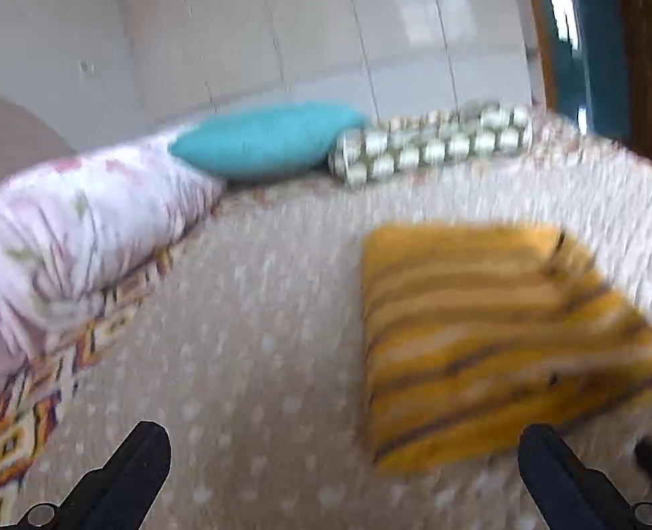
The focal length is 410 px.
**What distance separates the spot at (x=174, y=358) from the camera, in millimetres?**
~399 millimetres

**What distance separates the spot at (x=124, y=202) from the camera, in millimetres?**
~619 millimetres

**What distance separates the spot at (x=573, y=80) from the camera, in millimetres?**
~2454 millimetres

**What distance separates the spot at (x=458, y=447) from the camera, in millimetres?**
~215 millimetres

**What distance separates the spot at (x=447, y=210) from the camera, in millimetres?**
~567 millimetres

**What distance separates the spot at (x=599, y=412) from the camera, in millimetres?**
~208 millimetres

